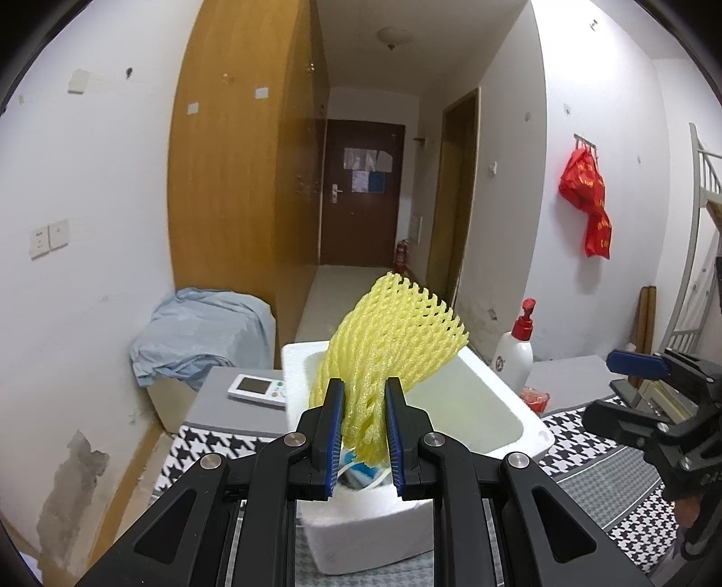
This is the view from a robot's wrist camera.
Operator: From the camera, how far is the point at [525, 465]? [m] A rough figure will do. Return JSON.
Robot: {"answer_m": 0.06}
Operator: How far is the point at [567, 206] from where the picture was taken? [m] A rough figure will do. Return JSON.
Robot: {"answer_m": 1.08}
Operator: in the picture how much farther away the point at [342, 91] is than the point at [170, 239]
[m] A rough figure will do. Return JSON.
Robot: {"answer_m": 1.69}
Operator: What distance separates the point at [517, 350] from the camera? [m] A rough figure will do. Return JSON.
Robot: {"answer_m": 0.31}
Operator: How much is the distance from the point at [517, 350] to the point at [342, 91]? [m] A rough figure will do. Return JSON.
Robot: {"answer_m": 3.95}
Operator: depth check: the point at [350, 212] vs the point at [440, 190], which is farther
Return JSON.
Robot: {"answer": "point at [350, 212]"}
